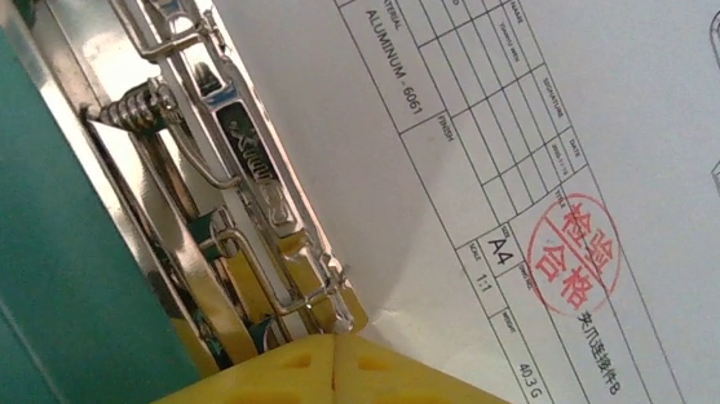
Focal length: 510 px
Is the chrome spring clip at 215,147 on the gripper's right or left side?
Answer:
left
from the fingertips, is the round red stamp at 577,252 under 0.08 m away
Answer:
Yes.
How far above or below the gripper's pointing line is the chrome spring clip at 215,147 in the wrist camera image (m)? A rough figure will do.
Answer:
0.04 up
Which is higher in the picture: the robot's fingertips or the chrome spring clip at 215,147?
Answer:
The chrome spring clip at 215,147.
